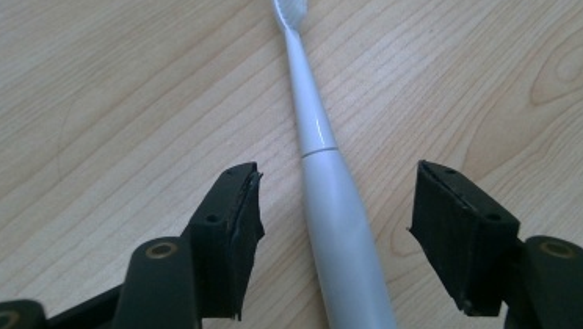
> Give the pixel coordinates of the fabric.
Not found
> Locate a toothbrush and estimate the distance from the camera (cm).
x=339, y=216, 13.0 cm
